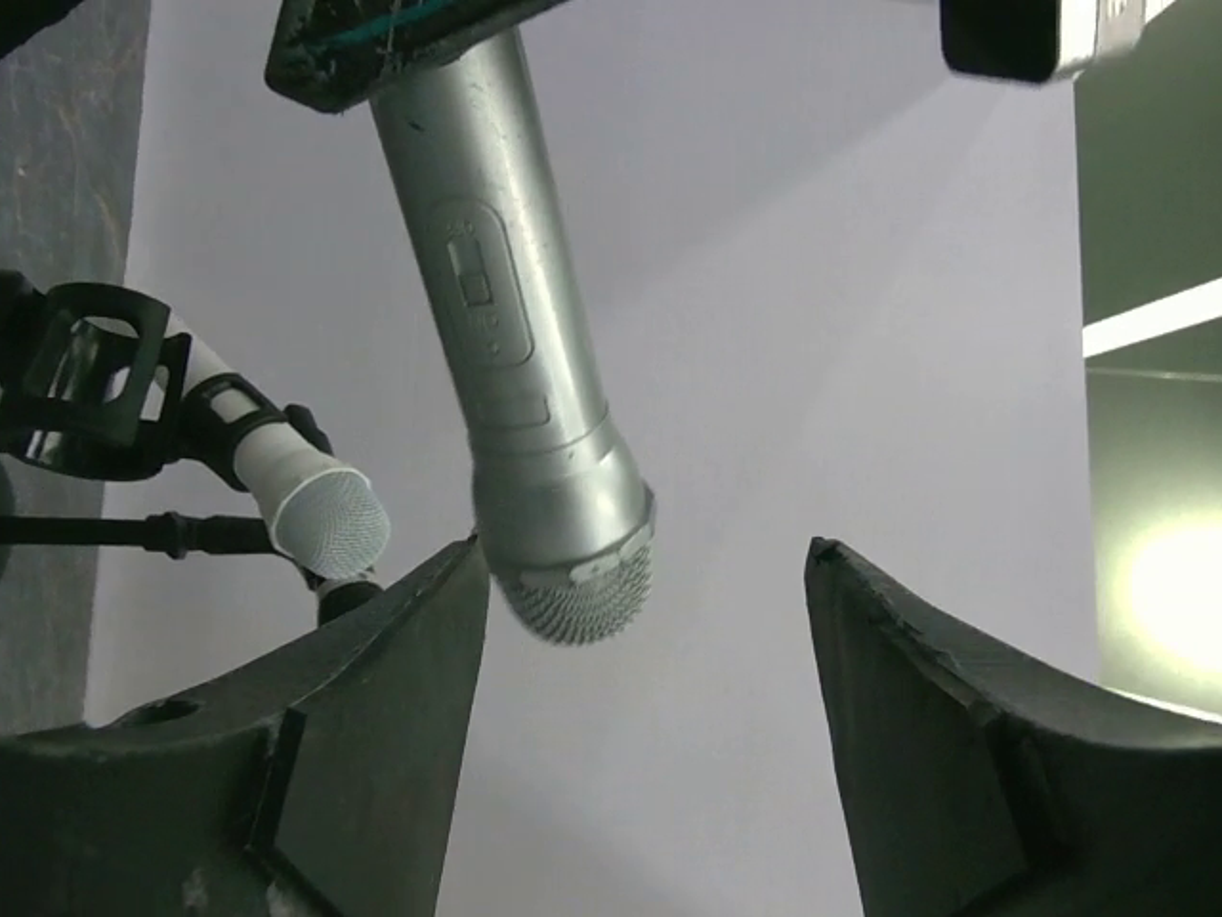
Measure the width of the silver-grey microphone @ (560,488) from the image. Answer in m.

~0.032 m

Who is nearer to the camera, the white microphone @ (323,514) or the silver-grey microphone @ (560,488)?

The silver-grey microphone

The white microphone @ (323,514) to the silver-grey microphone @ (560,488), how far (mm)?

~206 mm

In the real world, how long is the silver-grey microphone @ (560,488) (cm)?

~13.9 cm

